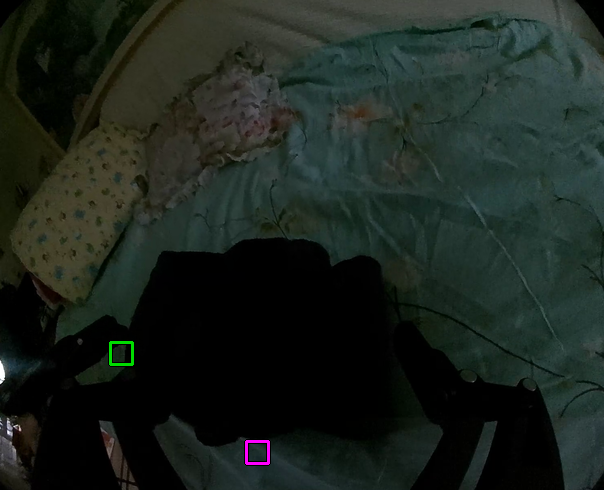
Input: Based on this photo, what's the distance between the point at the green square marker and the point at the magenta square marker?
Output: Estimated: 32.7 centimetres.
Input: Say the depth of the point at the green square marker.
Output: The point at the green square marker sits about 31.3 centimetres away.
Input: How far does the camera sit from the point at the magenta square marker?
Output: Estimated at 14.0 centimetres.
